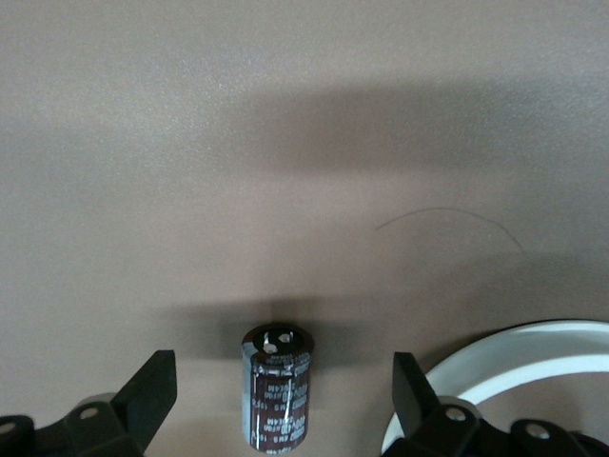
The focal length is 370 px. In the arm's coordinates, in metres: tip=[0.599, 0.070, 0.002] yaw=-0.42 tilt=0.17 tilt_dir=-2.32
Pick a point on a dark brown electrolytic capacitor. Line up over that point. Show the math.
Dark brown electrolytic capacitor: pixel (278, 386)
Going straight down, the gripper lands at: (284, 372)
Error right in the picture ≈ 0.000 m
Error up in the picture ≈ 0.007 m (measured in the arm's xy plane; from this camera angle, the point appears below the landing spot)
Picture right, in the arm's axes = (cos(yaw), sin(yaw)) = (cos(-0.42), sin(-0.42)) = (0.913, -0.408)
Picture up, in the arm's axes = (-sin(yaw), cos(yaw)) = (0.408, 0.913)
Move = error right * picture right + error up * picture up = 0.000 * (0.913, -0.408) + 0.007 * (0.408, 0.913) = (0.003, 0.006) m
Target = tip + move = (0.599, 0.070) + (0.003, 0.006) = (0.602, 0.076) m
Distance to move = sqrt(0.003^2 + 0.006^2) = 0.007 m
Lined up before moving (within 0.02 m)? 0.007 < 0.02, so yes
